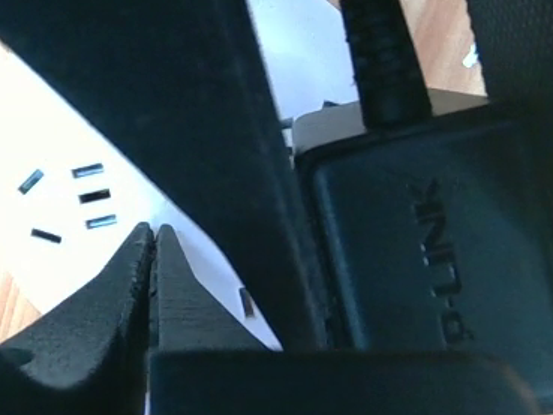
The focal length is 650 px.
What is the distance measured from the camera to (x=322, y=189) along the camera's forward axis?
70 mm

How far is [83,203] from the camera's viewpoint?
154 millimetres

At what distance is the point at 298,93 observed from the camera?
0.165m

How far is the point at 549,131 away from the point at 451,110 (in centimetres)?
1.0

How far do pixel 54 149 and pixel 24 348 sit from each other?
0.089 m

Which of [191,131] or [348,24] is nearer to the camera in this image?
[191,131]

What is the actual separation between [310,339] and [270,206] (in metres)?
0.025

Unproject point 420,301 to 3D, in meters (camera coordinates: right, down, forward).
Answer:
(0.015, 0.010, 0.072)

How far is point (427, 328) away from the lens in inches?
2.87

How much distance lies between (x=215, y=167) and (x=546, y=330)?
0.144 feet

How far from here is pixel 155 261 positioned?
119 millimetres

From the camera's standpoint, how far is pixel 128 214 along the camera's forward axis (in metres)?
0.154

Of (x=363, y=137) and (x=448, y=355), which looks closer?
(x=448, y=355)

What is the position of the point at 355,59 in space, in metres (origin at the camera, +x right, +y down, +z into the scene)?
(0.009, -0.017, 0.073)

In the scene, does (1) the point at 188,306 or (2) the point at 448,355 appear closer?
(2) the point at 448,355

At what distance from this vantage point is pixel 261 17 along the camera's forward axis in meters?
0.162

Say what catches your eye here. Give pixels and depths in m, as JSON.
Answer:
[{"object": "black plug", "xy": [450, 249], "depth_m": 0.071}]

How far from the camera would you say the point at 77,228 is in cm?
15.5
